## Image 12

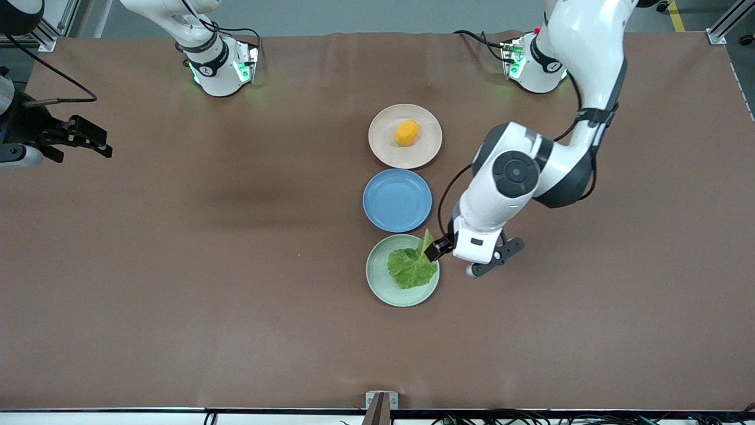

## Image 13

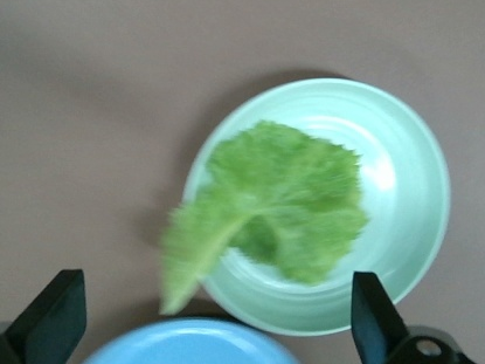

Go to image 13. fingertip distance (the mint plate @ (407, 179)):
9 in
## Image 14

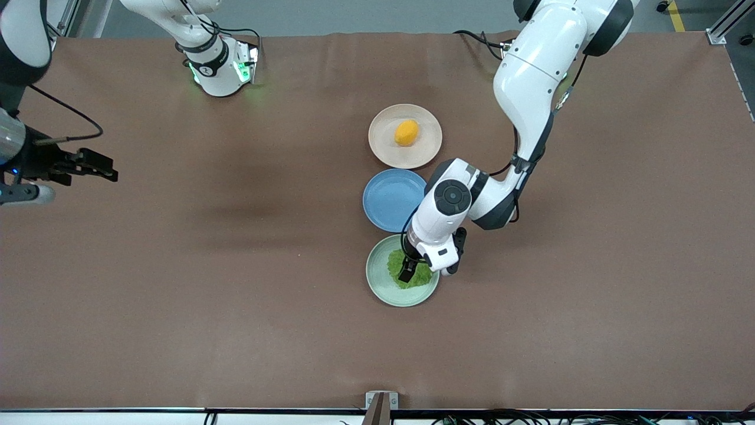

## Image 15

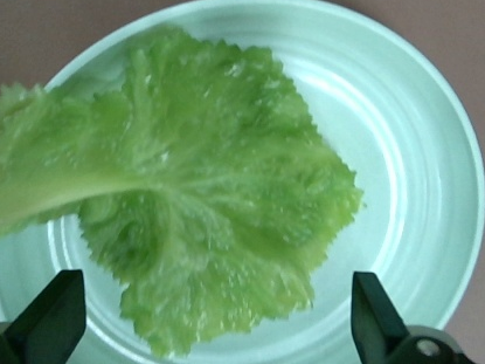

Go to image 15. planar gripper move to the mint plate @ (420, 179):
3 in right and 1 in up
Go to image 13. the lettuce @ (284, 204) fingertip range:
7 in
